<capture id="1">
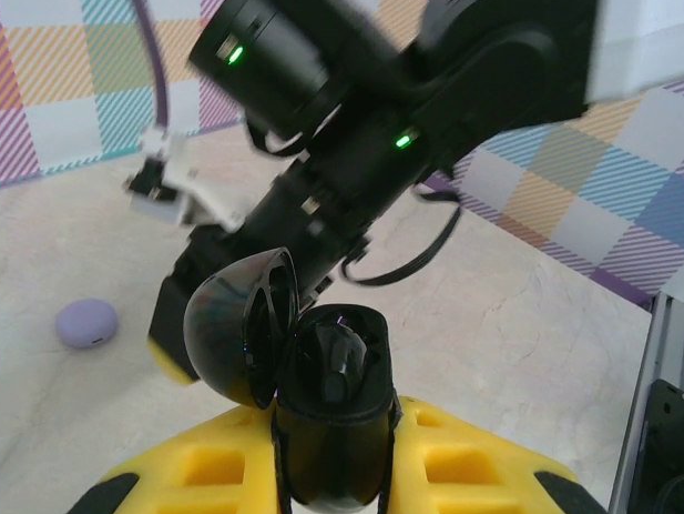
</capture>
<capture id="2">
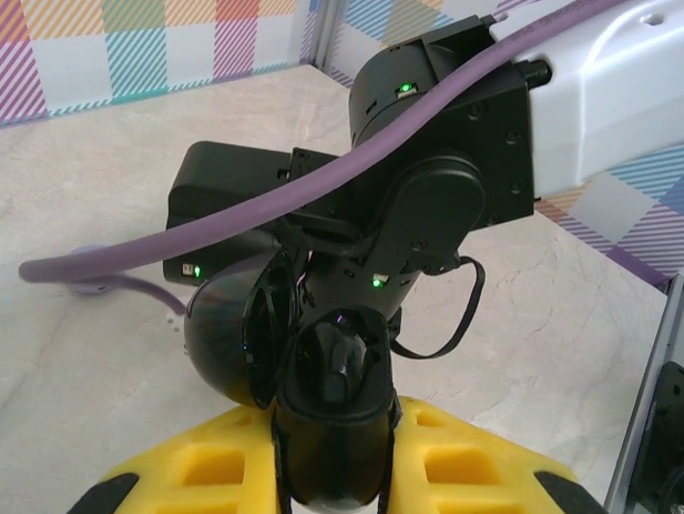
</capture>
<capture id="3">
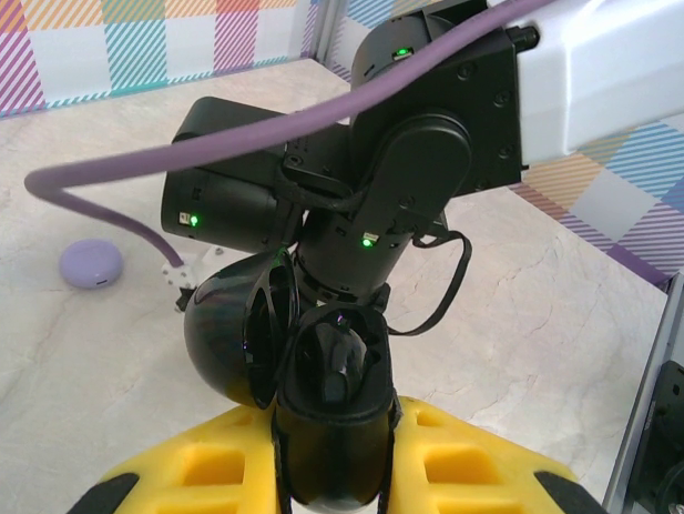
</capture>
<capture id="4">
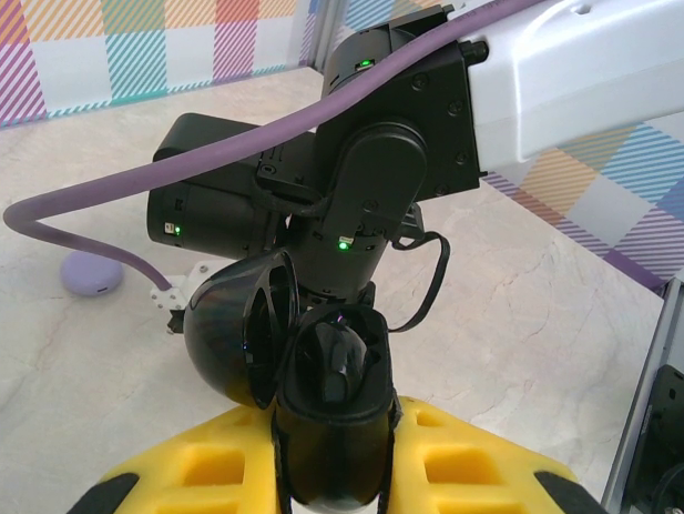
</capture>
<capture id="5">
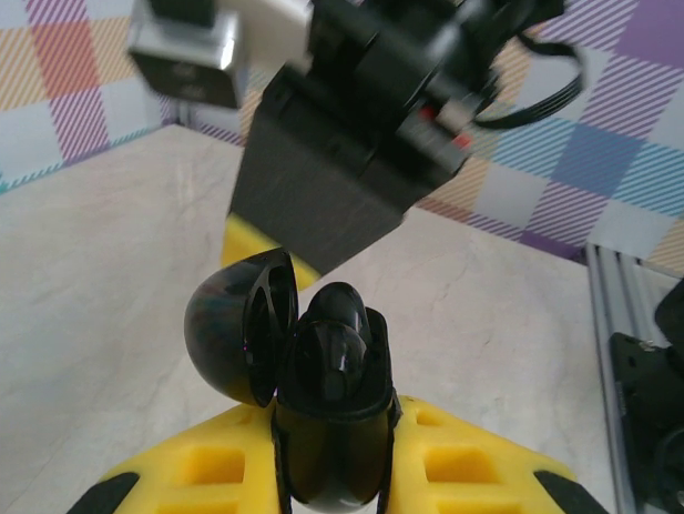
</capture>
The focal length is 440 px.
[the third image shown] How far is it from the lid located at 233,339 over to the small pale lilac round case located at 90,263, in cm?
36.4
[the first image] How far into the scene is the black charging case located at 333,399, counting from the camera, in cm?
6.7
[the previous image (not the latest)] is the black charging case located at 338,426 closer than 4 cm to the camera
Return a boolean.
false
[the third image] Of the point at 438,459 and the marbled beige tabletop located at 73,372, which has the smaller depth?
point at 438,459
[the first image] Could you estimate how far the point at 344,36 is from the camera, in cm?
18.4
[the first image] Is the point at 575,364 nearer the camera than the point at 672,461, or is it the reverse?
point at 672,461
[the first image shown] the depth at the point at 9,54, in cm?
47.9
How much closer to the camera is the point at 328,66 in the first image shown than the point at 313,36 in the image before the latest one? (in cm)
65.8
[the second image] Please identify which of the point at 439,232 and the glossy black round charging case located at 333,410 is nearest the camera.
glossy black round charging case located at 333,410
